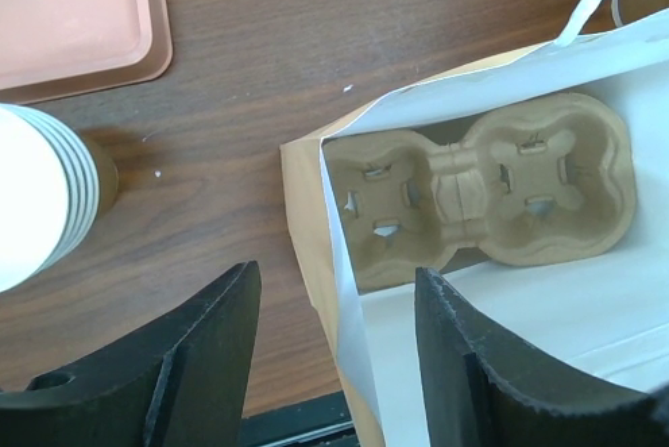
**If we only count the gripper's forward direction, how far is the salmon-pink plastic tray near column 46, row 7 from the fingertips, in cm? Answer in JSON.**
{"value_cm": 23.1}

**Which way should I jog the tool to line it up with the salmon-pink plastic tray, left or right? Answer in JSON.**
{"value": "left"}

